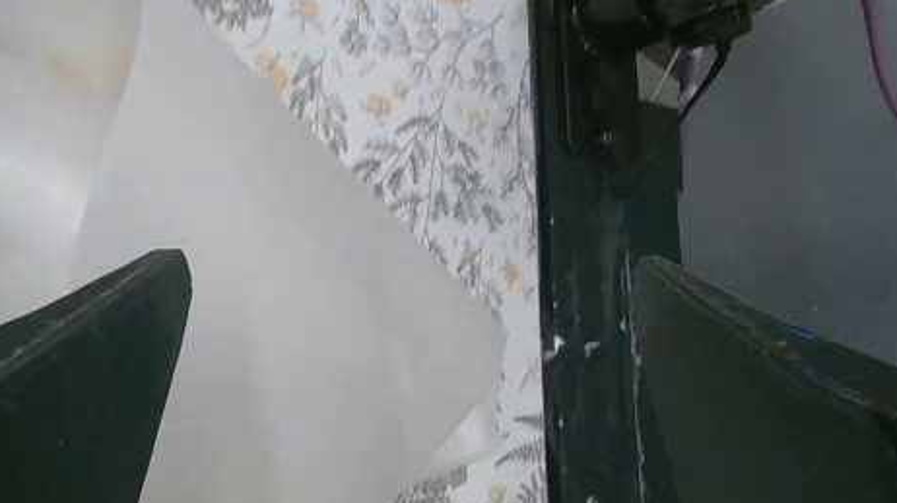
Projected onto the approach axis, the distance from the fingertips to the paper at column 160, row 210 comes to 14 centimeters.
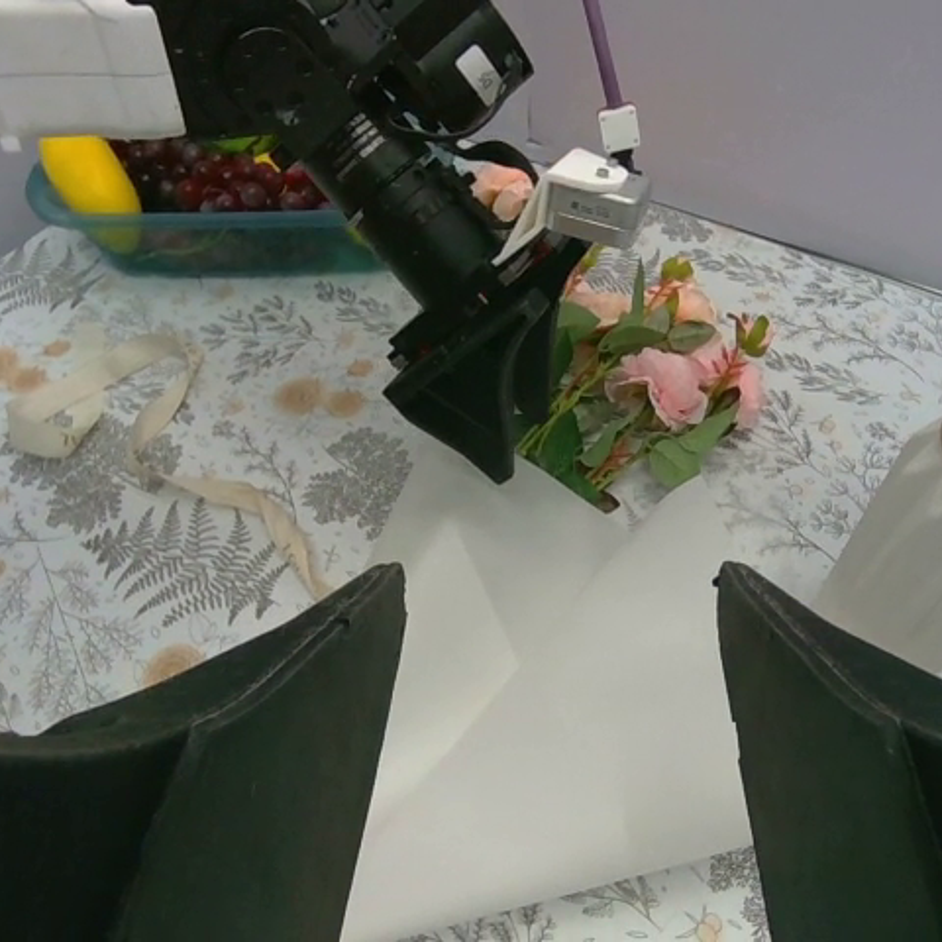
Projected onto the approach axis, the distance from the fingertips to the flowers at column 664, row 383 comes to 32 centimeters.
